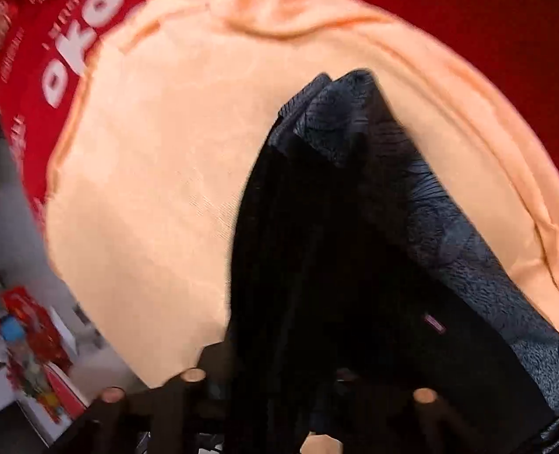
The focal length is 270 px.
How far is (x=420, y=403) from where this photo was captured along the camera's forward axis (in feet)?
0.19

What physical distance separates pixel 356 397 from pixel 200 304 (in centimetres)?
14.9

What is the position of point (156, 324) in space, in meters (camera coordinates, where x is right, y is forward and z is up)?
(-0.109, 0.211, -0.085)

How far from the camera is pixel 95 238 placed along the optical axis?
218mm

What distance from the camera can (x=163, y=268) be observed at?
0.636 ft

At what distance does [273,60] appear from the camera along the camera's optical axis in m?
0.14

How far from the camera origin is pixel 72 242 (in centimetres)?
24.0

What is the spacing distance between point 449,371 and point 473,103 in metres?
0.16

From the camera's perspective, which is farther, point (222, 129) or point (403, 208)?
point (222, 129)

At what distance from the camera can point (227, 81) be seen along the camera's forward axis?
0.15 meters

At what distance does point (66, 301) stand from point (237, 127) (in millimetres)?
1536

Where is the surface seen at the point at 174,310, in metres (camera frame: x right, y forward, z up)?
(-0.085, 0.199, -0.066)

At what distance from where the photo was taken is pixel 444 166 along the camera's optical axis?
13.0 centimetres

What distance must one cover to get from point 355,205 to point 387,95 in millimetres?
70

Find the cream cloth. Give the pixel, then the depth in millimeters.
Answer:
(186,176), 174 millimeters

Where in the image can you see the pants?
(340,286)

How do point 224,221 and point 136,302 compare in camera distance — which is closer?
point 224,221

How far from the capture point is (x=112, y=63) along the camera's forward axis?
0.588 ft

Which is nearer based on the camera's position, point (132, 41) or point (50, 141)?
point (132, 41)
